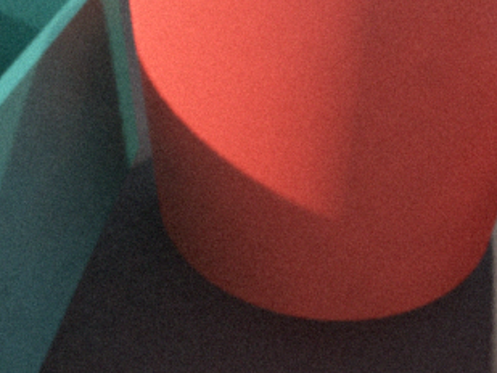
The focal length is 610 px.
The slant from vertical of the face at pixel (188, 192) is 1 deg.
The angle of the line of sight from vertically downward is 49 deg.
